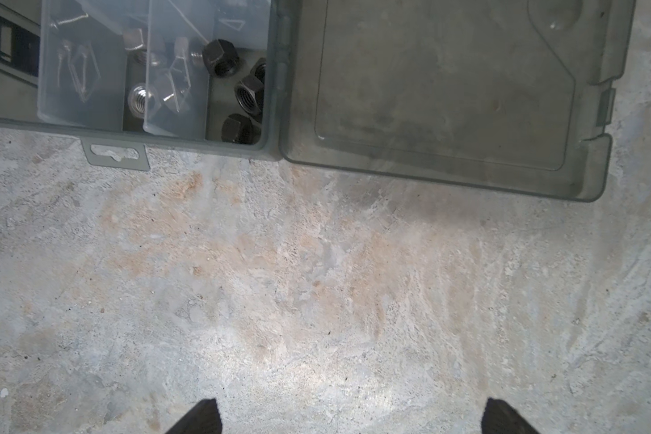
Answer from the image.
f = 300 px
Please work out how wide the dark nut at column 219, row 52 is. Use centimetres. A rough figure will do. 2 cm
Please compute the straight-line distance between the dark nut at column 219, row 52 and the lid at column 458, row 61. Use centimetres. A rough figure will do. 16 cm
